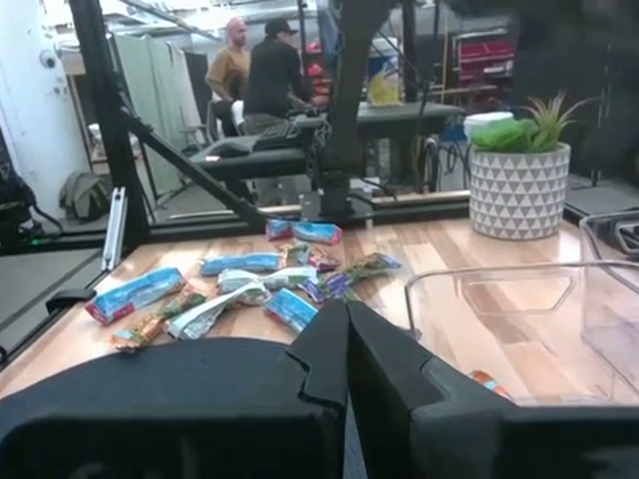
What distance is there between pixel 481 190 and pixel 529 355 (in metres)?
0.322

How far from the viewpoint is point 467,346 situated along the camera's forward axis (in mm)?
404

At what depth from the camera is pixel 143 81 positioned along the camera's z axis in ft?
14.527

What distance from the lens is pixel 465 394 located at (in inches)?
2.42

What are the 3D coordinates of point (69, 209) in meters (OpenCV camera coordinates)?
(-2.133, -0.256, 3.594)

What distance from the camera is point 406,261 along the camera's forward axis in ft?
1.961

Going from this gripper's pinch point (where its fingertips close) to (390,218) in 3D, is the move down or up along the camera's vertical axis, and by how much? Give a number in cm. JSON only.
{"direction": "up", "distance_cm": 5.5}

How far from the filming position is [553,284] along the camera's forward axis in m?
0.502

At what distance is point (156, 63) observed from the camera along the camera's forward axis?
455.7 cm

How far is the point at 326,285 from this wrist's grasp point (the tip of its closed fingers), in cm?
42.6

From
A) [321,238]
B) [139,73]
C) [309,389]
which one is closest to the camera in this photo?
[309,389]

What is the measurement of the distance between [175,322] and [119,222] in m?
0.320

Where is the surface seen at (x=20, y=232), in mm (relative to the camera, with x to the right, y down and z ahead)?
(-544, -13, 760)

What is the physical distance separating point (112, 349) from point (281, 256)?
0.279m

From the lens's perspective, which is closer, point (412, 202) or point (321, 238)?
point (321, 238)

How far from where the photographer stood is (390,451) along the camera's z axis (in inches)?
2.69

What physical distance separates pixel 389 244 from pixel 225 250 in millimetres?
262

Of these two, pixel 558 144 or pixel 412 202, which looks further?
pixel 412 202

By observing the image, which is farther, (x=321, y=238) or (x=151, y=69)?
(x=151, y=69)

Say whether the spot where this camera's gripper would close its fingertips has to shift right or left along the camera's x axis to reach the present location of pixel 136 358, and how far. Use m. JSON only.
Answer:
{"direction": "left", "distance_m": 0.190}

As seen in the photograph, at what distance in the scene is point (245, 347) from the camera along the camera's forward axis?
0.424m

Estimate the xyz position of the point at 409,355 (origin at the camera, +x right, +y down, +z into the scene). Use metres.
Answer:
(0.015, 0.020, 0.074)

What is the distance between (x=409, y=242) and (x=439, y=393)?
0.612m

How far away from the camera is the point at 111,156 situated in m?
0.702

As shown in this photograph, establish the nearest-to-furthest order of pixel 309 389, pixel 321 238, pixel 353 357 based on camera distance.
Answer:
pixel 309 389, pixel 353 357, pixel 321 238

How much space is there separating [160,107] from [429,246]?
15.136 feet

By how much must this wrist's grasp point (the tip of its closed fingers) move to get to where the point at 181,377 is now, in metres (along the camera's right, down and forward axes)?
(-0.132, 0.107, 0.279)
